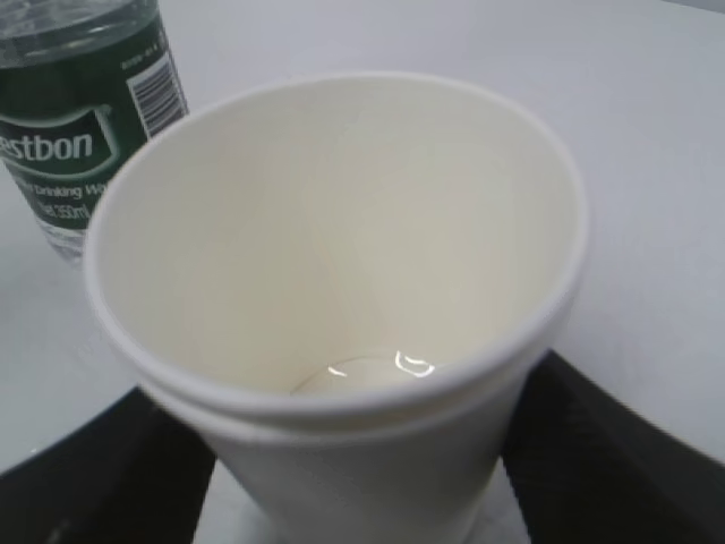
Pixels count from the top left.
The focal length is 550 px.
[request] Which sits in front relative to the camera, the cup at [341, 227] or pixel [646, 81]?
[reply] the cup at [341, 227]
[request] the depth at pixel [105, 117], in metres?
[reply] 0.156 m
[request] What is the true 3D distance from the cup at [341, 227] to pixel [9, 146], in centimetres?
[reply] 10.5 cm
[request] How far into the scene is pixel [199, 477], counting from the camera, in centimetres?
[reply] 10.4 cm
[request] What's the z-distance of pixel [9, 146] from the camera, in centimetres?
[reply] 15.8 cm
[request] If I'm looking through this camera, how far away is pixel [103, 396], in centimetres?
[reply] 16.2 cm
